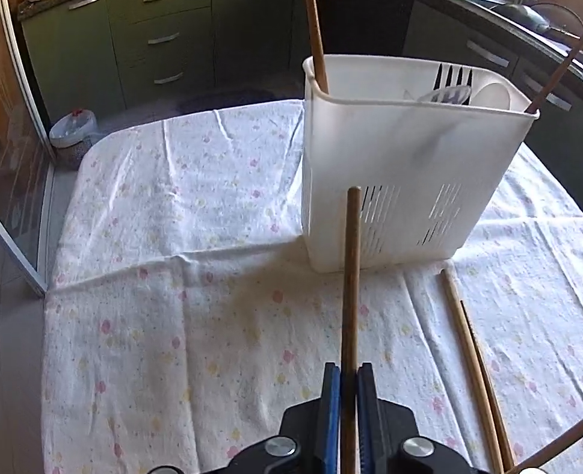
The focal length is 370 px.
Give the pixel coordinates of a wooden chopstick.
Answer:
(351, 282)

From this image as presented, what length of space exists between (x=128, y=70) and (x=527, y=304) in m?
1.827

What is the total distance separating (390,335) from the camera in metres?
0.261

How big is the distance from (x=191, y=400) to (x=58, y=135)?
5.550ft

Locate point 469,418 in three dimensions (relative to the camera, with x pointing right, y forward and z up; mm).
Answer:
(124, 217, -127)

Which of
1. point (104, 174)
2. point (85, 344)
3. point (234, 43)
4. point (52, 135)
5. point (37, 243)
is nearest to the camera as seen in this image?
point (85, 344)

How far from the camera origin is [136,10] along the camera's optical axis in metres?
1.324

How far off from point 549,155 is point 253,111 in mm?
618

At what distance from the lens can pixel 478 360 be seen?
24.0 cm

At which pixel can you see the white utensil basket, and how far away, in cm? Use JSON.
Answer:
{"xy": [410, 180], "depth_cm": 22.4}

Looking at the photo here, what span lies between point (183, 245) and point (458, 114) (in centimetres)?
23.9

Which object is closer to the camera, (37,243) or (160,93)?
(37,243)

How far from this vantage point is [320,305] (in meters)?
0.279

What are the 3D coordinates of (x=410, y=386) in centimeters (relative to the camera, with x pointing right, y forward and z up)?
(8.2, 23.6, -10.5)

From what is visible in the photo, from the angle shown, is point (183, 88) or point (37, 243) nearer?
point (37, 243)

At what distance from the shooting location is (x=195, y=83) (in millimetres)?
1761

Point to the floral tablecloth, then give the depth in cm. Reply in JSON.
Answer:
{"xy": [205, 312], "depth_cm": 27.6}

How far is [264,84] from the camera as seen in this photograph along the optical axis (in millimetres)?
1932

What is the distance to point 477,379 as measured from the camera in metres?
0.231

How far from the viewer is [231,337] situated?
26.2cm

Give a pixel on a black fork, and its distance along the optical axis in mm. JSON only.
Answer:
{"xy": [459, 79], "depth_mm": 224}
